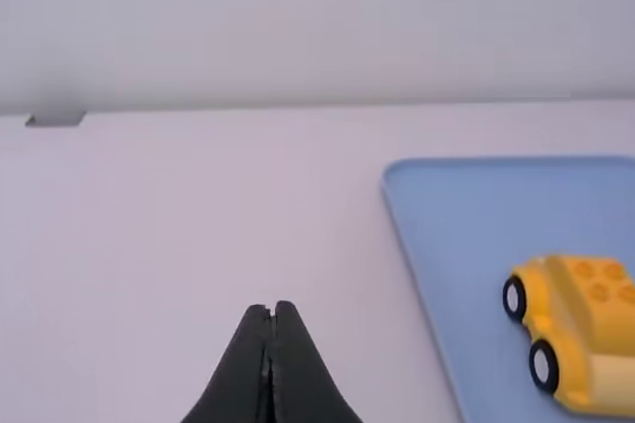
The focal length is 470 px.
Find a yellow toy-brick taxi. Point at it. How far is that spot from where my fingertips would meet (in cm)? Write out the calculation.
Where the fingertips would meet: pixel (272, 329), depth ≈ 9.5 cm
Yellow toy-brick taxi: pixel (581, 307), depth ≈ 26.3 cm
Forward = object depth - fingertip depth = 26.3 - 9.5 = 16.8 cm
Right of the fingertips ≈ 17.8 cm
Down from the fingertips ≈ 5.0 cm
Distance = √(forward² + right² + down²) = √(16.8² + 17.8² + 5.0²) = 25.0 cm
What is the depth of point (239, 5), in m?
0.532
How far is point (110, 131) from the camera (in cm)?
53.0
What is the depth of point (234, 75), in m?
0.577
